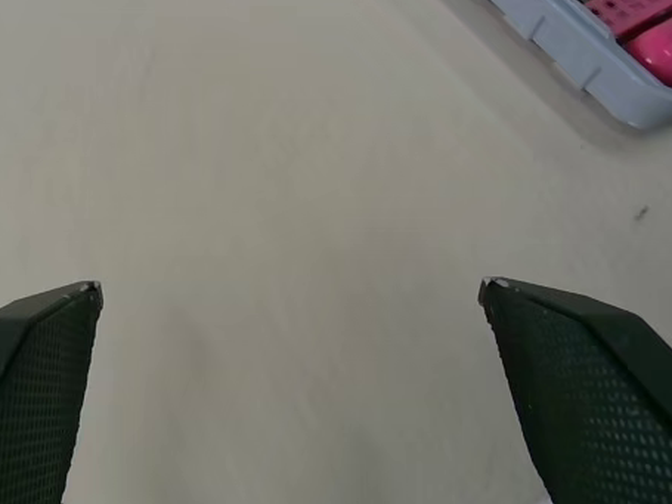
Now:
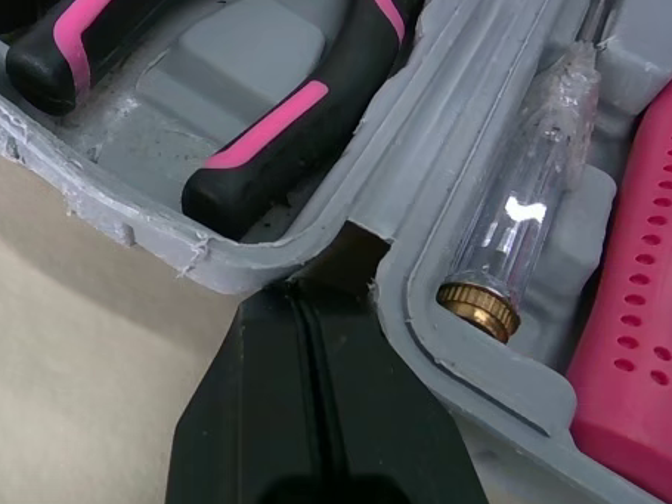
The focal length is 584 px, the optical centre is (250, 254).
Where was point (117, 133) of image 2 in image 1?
out of view
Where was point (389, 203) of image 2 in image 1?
out of view
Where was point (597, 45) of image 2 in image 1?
out of view
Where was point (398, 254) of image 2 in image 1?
out of view
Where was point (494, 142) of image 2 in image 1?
out of view
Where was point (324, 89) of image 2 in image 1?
out of view
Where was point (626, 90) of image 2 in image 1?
out of view
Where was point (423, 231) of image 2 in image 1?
out of view
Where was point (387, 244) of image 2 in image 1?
out of view
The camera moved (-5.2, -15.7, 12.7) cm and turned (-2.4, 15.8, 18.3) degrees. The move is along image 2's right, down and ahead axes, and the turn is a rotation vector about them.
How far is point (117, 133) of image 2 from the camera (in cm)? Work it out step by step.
Same point in image 1: out of view, so can't triangulate
Depth: about 10.8 cm
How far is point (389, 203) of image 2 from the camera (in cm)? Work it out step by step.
Same point in image 1: out of view, so can't triangulate
Depth: about 9.4 cm
